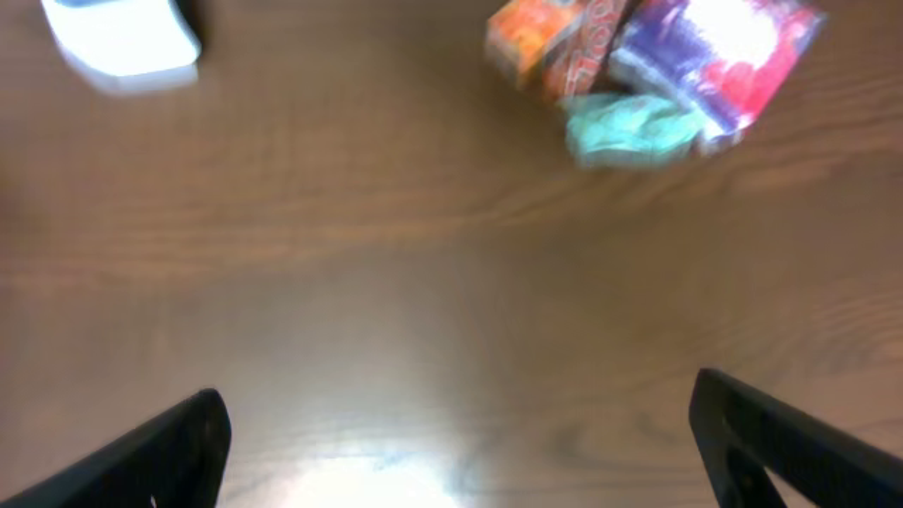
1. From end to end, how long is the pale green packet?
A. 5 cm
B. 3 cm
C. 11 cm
C
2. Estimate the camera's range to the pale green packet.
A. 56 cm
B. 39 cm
B
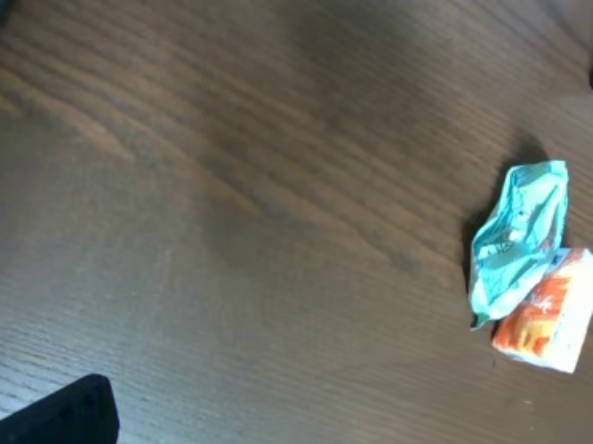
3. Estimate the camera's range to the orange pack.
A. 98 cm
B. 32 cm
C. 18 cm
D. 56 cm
B
